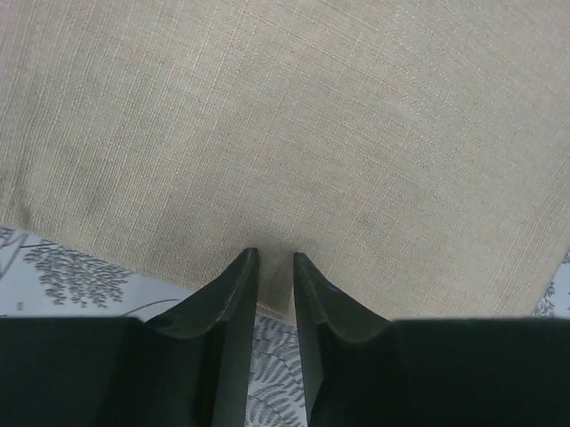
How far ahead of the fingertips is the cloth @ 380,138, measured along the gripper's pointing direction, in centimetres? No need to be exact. 4 cm
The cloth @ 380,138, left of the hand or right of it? Right
